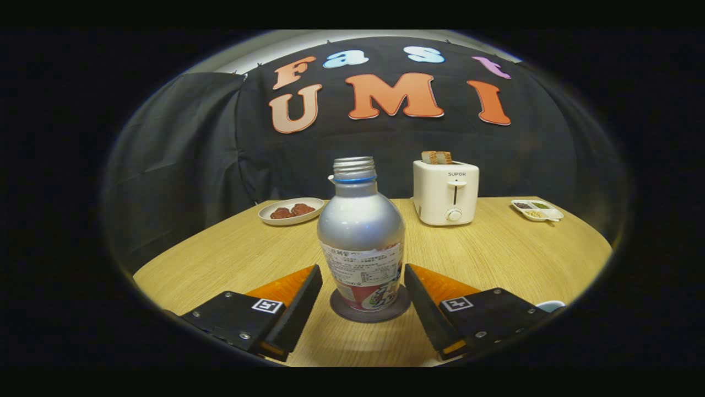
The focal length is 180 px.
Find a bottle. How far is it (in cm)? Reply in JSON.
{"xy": [361, 237], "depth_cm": 11.8}
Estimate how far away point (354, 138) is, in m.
0.74
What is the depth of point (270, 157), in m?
0.95
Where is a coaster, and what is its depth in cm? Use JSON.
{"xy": [370, 317], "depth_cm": 16.1}
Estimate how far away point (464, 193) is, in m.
0.33
